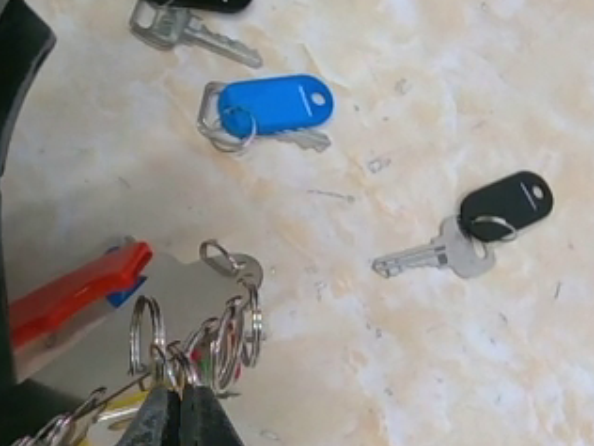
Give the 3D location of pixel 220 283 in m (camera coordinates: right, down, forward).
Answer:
(-0.028, 0.022, 0.265)

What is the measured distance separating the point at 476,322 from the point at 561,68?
0.426 feet

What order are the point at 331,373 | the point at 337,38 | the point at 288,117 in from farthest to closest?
the point at 337,38
the point at 288,117
the point at 331,373

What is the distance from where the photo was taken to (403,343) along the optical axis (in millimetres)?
284

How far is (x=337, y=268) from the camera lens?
0.283 m

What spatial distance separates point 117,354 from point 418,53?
0.181 meters

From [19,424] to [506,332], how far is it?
20.4 cm

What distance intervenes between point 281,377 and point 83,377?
7.1cm

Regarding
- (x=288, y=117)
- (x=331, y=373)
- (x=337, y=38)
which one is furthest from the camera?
(x=337, y=38)

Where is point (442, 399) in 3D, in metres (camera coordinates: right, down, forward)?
(0.055, 0.067, 0.282)

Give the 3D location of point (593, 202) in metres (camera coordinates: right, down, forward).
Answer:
(0.127, -0.008, 0.337)

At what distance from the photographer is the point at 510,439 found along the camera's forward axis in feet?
0.944

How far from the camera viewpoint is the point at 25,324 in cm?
21.6

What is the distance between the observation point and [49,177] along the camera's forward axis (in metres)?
0.254

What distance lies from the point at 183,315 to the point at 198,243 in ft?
0.089

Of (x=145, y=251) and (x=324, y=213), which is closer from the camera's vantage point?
(x=145, y=251)

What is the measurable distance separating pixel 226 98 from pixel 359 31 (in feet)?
0.238

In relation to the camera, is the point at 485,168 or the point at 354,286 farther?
the point at 485,168

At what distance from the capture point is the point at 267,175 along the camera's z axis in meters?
0.285

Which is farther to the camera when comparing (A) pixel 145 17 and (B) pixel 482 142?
(B) pixel 482 142

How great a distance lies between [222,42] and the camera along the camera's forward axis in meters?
0.294

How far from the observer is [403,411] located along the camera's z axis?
0.275 meters

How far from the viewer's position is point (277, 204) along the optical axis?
0.283m
